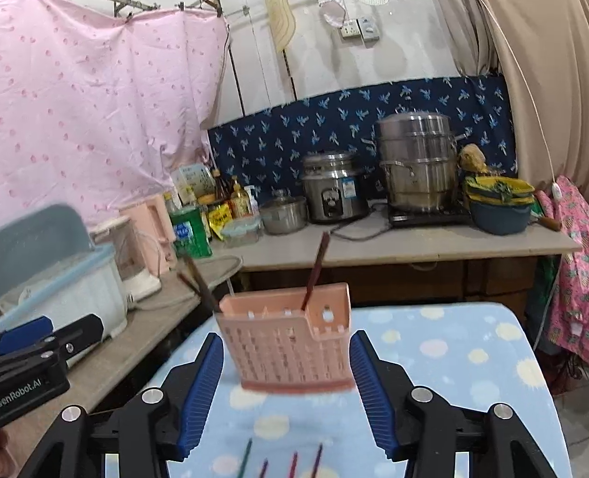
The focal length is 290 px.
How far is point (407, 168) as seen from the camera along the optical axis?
0.846 metres

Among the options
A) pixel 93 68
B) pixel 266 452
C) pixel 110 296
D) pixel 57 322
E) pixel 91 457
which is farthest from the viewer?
pixel 93 68

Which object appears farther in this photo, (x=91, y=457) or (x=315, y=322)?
(x=315, y=322)

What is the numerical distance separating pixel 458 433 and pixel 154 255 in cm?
89.4

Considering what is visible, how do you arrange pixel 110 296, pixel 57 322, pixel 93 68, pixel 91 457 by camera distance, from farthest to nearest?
pixel 93 68 > pixel 110 296 > pixel 57 322 > pixel 91 457

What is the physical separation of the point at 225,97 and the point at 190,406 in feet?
5.246

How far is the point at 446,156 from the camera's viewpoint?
0.814m

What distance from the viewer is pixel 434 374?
362mm

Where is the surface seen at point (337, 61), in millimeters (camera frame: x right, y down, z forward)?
(207, -860, 1201)

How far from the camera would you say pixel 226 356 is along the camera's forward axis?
513 millimetres

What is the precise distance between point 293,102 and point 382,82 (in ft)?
1.409

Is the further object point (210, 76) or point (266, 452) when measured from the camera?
point (210, 76)

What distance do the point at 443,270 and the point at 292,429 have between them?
67.6cm

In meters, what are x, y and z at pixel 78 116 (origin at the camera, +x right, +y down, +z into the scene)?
(-0.680, -0.416, 0.676)

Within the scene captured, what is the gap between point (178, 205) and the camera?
1231 mm

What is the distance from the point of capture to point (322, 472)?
25.5 cm

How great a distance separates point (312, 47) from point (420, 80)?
53.9 cm

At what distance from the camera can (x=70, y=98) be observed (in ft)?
2.082

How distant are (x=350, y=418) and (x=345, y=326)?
0.437 feet

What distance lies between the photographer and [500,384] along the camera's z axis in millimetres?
298

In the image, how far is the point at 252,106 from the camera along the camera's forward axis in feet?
4.558

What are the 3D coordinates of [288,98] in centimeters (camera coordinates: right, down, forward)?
(-2.6, -70.2, 132.9)

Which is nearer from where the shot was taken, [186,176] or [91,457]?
[91,457]
